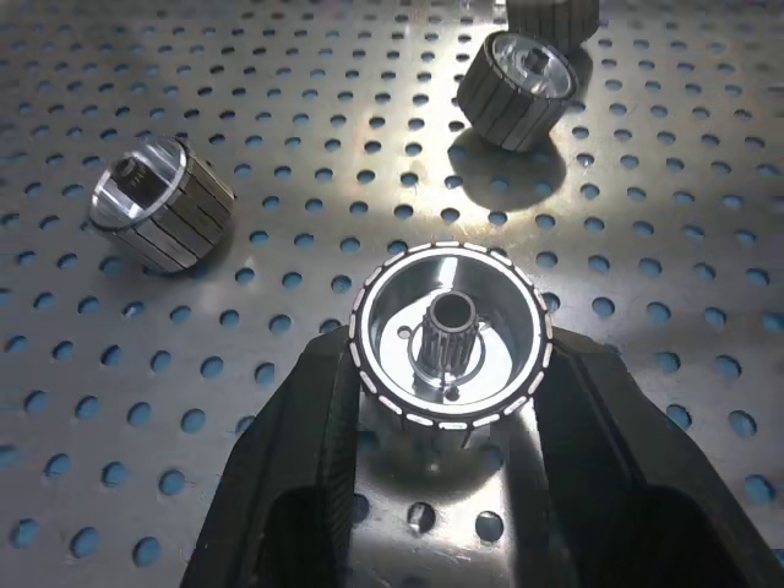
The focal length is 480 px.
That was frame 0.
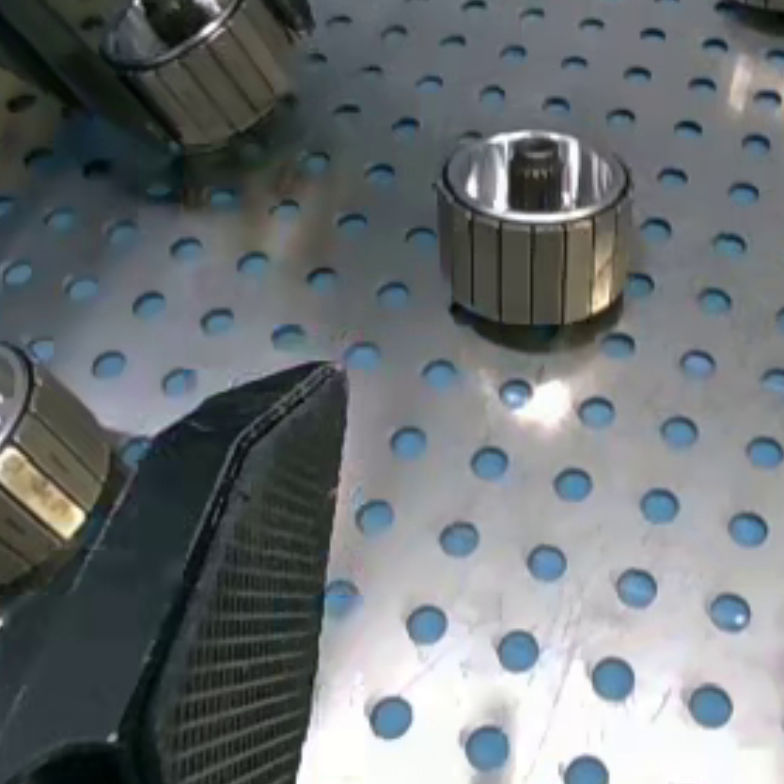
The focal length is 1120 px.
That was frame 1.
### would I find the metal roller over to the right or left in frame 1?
right

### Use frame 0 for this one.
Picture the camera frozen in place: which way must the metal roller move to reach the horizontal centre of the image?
right

